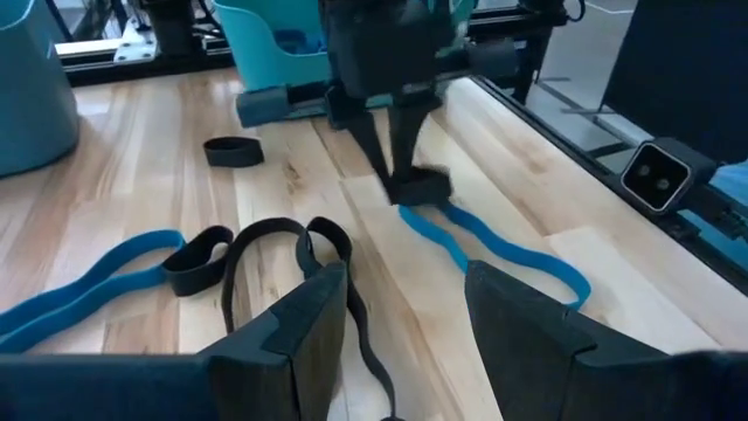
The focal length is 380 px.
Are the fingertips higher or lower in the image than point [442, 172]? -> lower
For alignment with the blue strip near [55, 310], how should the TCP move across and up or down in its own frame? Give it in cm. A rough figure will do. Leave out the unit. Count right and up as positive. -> -21, -8
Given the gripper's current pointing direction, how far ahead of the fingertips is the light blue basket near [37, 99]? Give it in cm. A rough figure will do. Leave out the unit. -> 25
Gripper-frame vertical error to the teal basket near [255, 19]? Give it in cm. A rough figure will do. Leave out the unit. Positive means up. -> 10
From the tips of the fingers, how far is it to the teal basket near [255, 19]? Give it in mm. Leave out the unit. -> 321
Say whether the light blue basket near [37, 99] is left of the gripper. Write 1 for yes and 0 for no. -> 1
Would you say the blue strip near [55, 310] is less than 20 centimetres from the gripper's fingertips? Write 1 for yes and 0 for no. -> 0
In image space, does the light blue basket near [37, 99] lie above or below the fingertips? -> above
